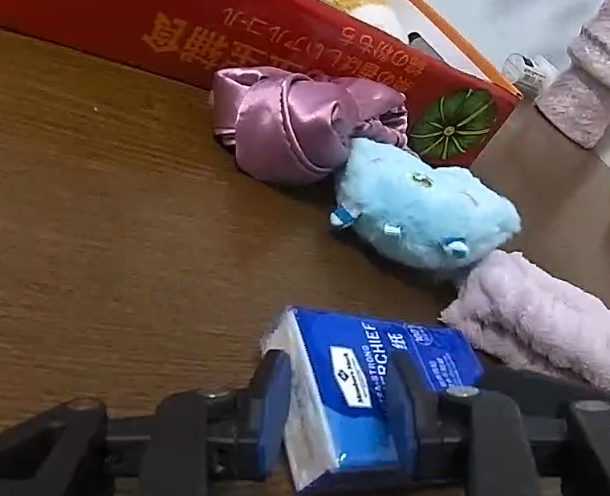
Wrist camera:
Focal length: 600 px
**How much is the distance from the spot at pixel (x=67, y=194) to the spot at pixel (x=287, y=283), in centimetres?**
Roughly 9 centimetres in a straight line.

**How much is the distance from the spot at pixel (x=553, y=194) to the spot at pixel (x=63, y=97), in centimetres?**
Roughly 43 centimetres in a straight line.

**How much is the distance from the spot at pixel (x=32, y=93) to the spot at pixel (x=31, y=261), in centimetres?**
Roughly 10 centimetres in a straight line.

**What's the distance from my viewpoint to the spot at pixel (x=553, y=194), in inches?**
Roughly 20 inches from the viewpoint.

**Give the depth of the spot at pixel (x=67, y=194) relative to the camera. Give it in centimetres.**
It's about 20 centimetres away.

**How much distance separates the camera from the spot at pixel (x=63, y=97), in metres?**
I'd estimate 0.24 metres.

